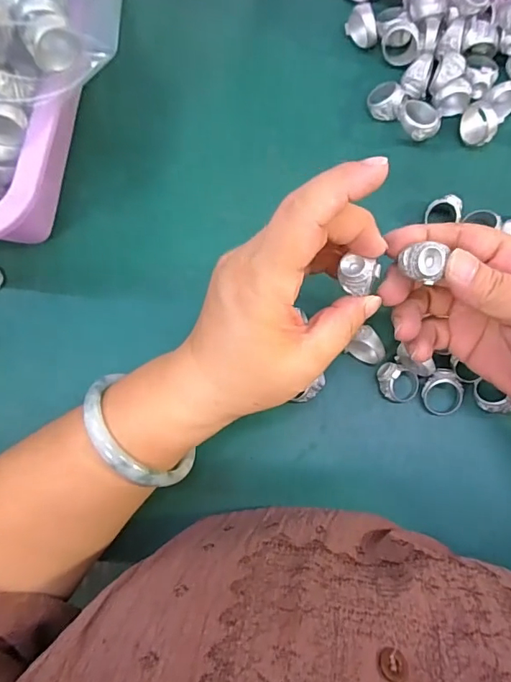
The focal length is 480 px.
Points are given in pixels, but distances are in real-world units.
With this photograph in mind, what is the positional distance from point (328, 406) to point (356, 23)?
0.271m

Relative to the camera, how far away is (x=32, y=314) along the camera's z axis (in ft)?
1.104

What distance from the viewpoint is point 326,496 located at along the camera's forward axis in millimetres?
301

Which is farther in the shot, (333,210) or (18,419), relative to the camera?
(18,419)

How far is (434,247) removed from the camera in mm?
223

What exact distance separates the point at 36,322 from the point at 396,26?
32.1cm

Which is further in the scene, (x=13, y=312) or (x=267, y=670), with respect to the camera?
(x=13, y=312)

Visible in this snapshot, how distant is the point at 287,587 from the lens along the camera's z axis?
20.2 centimetres

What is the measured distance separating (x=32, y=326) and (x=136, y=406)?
139 millimetres

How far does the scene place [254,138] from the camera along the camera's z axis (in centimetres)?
35.9

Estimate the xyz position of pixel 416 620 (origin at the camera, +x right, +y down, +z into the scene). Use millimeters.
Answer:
(71, 123, 192)

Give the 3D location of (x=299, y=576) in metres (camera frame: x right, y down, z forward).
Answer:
(0.020, 0.109, 0.208)

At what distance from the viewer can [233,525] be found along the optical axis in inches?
10.34

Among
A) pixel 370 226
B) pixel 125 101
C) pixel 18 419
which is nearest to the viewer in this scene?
pixel 370 226

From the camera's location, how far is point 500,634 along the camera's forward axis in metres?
0.184

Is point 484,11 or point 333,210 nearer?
point 333,210

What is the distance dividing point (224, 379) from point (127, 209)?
185mm

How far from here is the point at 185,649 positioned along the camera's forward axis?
175 millimetres

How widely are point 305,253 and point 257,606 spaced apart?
0.148 m

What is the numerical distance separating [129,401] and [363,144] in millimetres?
243

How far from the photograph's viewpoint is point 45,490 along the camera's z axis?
242mm

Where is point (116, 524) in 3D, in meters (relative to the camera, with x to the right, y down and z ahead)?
(-0.077, 0.104, 0.267)

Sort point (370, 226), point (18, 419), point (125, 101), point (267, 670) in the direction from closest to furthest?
1. point (267, 670)
2. point (370, 226)
3. point (18, 419)
4. point (125, 101)
